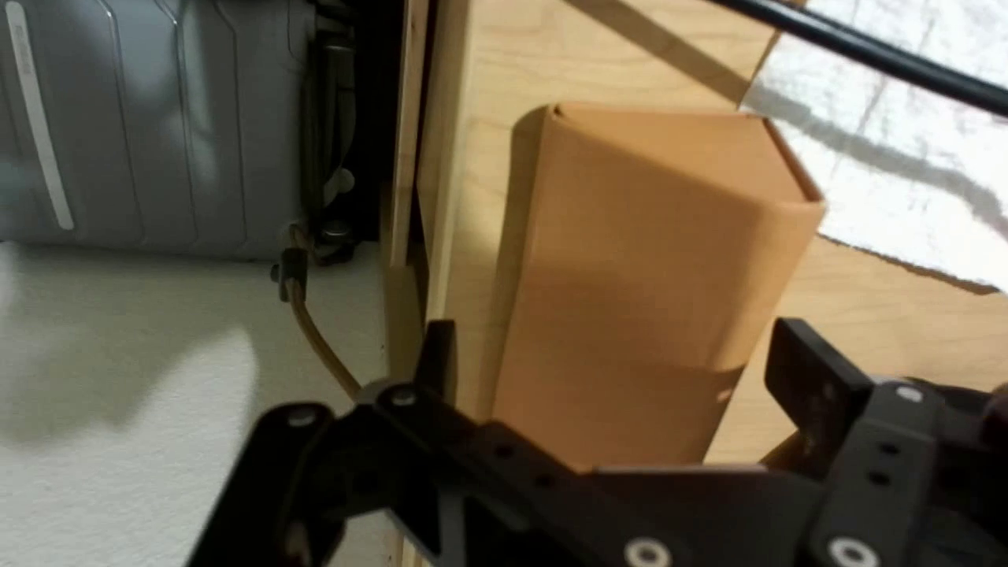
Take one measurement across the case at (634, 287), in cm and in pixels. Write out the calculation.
Actual size: about 8.0 cm
Edges: (496, 267), (775, 308)
Apparent size = sqrt((775 - 496)^2 + (308 - 267)^2) = 282 px
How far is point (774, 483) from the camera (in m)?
0.09
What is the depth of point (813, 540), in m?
0.07
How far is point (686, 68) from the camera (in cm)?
15.9
